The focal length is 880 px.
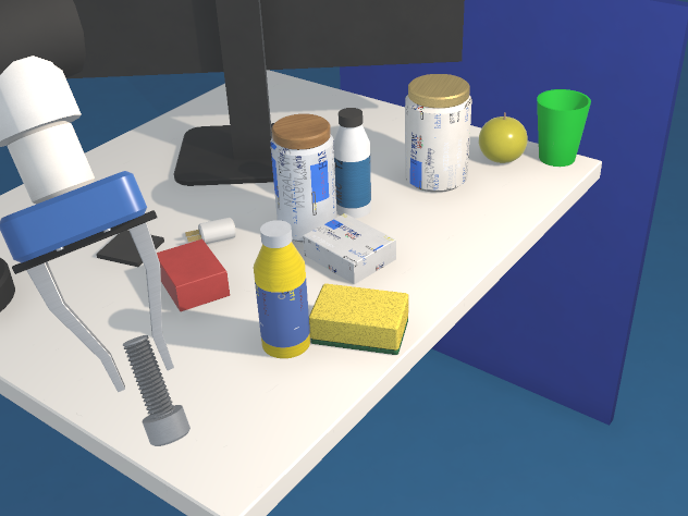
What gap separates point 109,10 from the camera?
1151 millimetres

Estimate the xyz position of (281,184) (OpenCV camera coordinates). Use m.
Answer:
(-0.075, -0.087, 1.045)

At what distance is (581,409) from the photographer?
5.992 feet

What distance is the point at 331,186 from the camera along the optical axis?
1.06 metres

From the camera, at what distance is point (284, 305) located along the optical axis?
869 mm

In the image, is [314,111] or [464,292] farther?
[314,111]

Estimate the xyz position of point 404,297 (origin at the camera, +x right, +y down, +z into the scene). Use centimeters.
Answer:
(6.4, 4.2, 92.5)

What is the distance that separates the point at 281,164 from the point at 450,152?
240mm

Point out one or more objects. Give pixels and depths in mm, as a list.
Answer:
- sponge (359, 319): 897 mm
- bottle (281, 293): 860 mm
- jar (437, 132): 1120 mm
- plug (213, 231): 1079 mm

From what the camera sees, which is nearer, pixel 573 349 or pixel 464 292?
pixel 464 292

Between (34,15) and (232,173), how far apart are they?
2.105 ft

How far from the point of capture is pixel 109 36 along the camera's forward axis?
3.840ft

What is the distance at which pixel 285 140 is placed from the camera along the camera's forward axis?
1.01 m

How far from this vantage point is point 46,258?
61.5 cm

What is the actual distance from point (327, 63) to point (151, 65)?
239 mm

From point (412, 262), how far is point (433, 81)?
25.8cm

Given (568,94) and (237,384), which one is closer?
(237,384)

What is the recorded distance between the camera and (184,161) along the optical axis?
1.25 m
